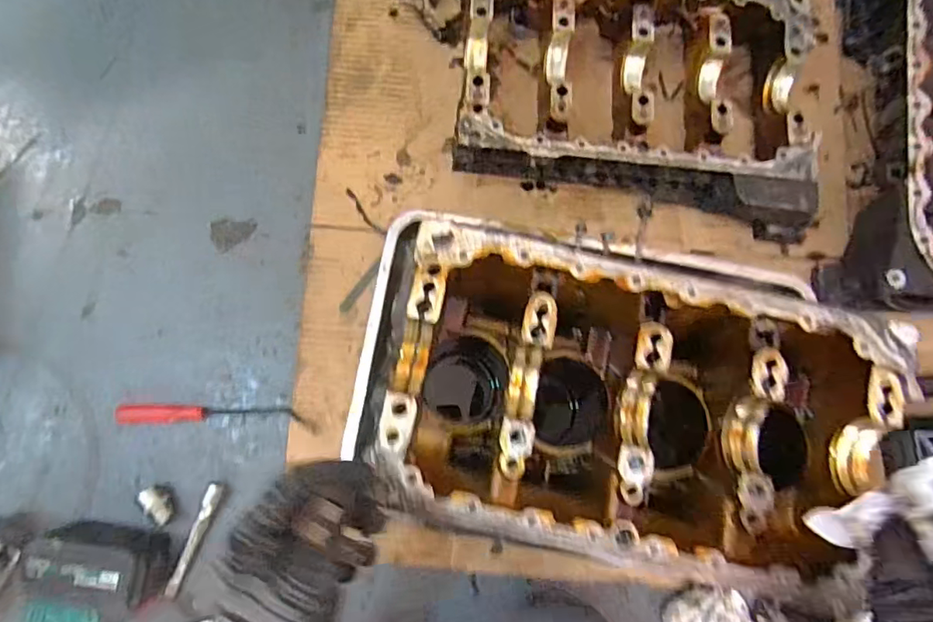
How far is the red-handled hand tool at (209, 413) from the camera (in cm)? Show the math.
Edge pixels: (114, 413), (304, 418)
True size across the line of sight ≈ 21.7 cm
Size in pixels = √((304 - 114)² + (418 - 413)²) = 190 px
Focal length ≈ 550 px
Depth = focal length × true size / size in pixels = 550 × 21.7 / 190 = 62.8 cm
